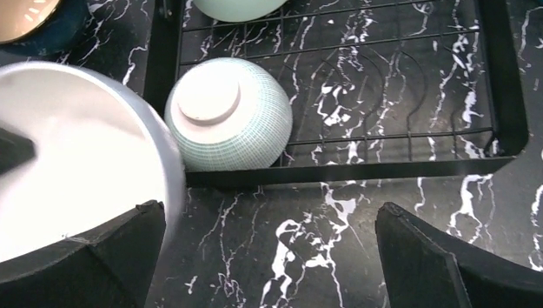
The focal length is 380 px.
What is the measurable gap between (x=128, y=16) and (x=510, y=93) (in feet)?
1.289

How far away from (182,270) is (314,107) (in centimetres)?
19.1

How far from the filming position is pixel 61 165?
225 millimetres

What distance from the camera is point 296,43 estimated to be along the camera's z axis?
14.91 inches

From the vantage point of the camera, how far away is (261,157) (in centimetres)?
30.2

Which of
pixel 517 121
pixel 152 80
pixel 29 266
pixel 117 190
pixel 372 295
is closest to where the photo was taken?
pixel 29 266

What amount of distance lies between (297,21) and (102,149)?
244 mm

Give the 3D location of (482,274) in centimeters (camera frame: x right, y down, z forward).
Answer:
(4.3, 2.4, 7.4)

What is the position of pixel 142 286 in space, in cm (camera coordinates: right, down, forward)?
(-4.4, 4.5, 12.9)

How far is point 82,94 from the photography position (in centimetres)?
20.2

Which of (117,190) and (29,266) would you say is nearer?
(29,266)

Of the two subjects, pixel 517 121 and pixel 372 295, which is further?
pixel 372 295

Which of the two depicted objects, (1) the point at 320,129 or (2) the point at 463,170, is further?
(1) the point at 320,129

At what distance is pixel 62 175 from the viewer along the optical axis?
0.738 feet

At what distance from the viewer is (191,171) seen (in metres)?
0.289

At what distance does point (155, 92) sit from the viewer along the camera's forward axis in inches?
13.10

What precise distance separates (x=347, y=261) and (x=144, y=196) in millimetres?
177

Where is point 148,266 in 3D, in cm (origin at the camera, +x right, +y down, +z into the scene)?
(-4.3, 4.0, 13.3)

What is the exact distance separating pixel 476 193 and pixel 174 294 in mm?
274

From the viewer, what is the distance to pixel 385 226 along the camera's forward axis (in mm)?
134

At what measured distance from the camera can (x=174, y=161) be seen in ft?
0.589

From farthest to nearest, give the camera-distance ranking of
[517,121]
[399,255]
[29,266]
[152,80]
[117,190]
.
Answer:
1. [152,80]
2. [517,121]
3. [117,190]
4. [399,255]
5. [29,266]

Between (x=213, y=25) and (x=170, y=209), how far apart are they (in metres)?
0.277
